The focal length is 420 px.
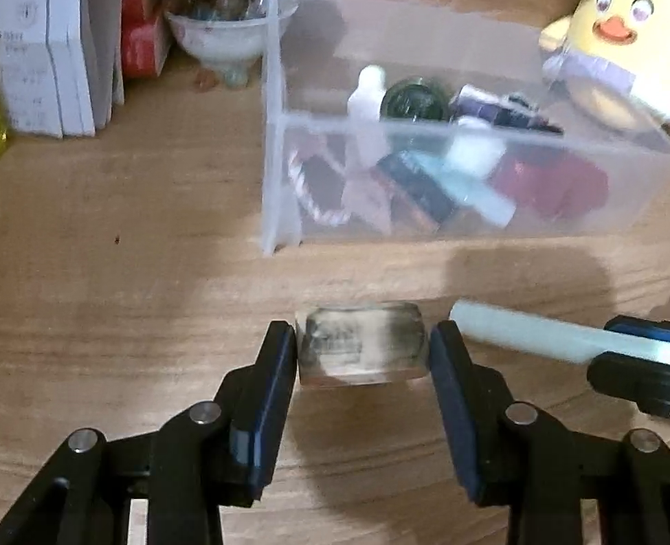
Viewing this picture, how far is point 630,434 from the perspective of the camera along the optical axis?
0.216ft

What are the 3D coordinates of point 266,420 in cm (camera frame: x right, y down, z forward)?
(-1.5, 3.1, 8.4)

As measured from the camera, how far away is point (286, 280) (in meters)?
0.196

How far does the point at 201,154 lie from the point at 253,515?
0.646ft

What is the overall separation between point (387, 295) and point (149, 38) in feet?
0.763

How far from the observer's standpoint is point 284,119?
0.142 metres

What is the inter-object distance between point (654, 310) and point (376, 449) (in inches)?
7.86

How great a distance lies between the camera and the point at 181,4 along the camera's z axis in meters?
0.247

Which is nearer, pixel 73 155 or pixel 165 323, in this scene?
pixel 165 323

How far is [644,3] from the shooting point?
0.790ft

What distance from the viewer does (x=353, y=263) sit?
20.7cm

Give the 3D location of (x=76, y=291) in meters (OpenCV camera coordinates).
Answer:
(-0.122, 0.012, 0.173)

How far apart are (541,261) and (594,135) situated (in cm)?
14.5

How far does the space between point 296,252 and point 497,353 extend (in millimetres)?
108

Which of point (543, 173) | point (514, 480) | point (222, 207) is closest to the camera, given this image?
point (514, 480)

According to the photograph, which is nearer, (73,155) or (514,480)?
(514,480)

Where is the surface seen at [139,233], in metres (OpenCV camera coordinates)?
(-0.100, -0.018, 0.198)

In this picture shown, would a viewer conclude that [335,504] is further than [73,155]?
No

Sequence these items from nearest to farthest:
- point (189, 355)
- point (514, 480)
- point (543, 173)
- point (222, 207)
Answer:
point (514, 480) → point (189, 355) → point (543, 173) → point (222, 207)

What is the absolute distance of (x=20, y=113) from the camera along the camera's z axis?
0.694ft

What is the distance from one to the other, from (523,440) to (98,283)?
184mm

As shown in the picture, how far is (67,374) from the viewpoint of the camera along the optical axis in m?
0.150

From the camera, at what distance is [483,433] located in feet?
0.250
